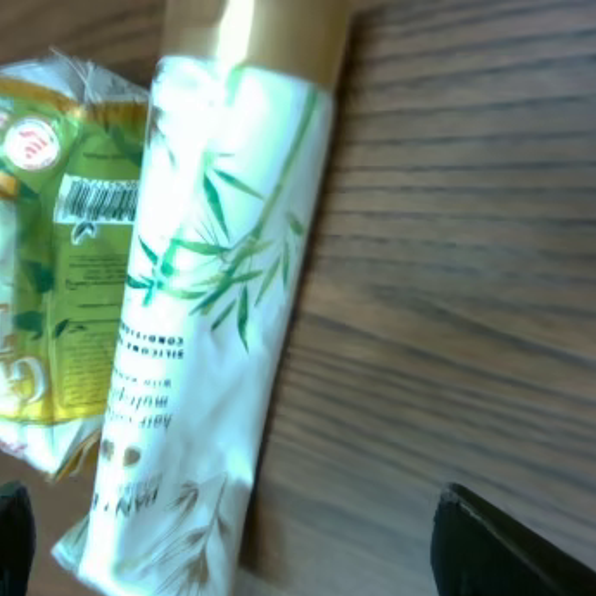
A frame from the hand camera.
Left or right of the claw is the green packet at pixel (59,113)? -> left
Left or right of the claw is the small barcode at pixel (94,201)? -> left
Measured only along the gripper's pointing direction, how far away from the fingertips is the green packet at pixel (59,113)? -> 9 centimeters
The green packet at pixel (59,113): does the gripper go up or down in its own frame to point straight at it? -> up
